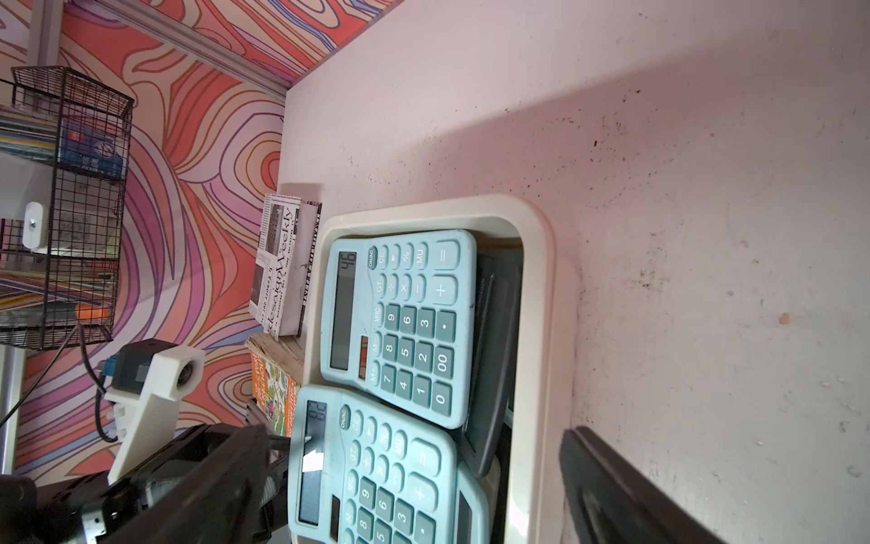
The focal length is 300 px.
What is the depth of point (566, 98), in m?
0.28
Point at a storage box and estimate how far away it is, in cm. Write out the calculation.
Position in the image: (291, 216)
Opposite edges: (272, 335), (294, 197)
Apparent span = √((294 − 272)² + (335 − 197)²) = 140 px
Actual span ≈ 24.9 cm
Depth = focal length × actual span ÷ apparent span = 300 × 24.9 ÷ 140 = 53.4 cm
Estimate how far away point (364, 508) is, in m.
0.24
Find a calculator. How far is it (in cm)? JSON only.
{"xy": [397, 322], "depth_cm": 23.2}
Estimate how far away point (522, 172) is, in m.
0.31
